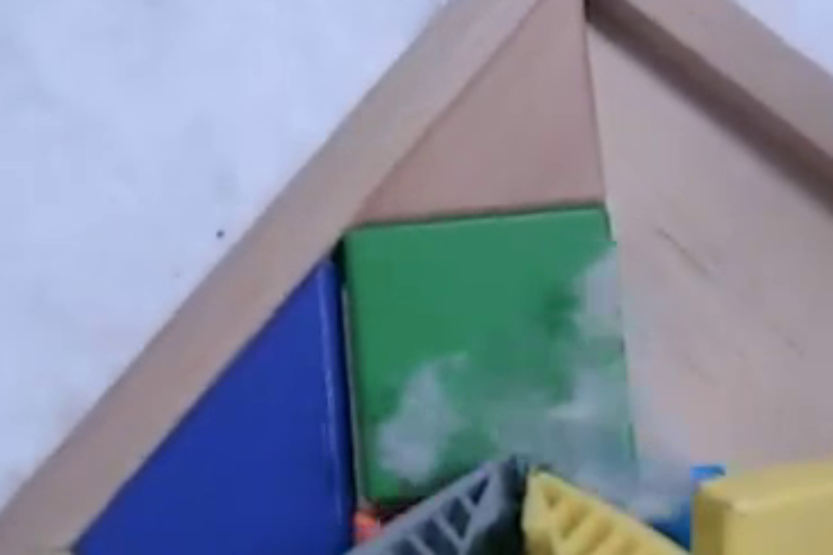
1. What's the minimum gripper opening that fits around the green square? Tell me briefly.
For the green square, the width is 3.4 centimetres.
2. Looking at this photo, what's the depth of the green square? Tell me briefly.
Along the camera's viewing axis, the green square is 13.1 centimetres out.
